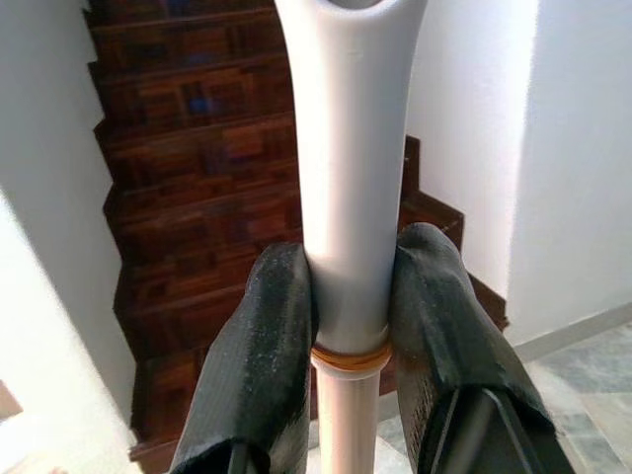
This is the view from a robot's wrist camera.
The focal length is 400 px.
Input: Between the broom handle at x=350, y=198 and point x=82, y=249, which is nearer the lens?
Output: The broom handle at x=350, y=198.
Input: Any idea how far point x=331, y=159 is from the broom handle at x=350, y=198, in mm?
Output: 8 mm.
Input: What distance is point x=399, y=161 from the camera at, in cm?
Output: 7.7 cm.
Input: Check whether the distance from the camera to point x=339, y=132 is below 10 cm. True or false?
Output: True.
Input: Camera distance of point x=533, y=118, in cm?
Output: 80.4 cm.
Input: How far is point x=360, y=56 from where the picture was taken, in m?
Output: 0.063 m.
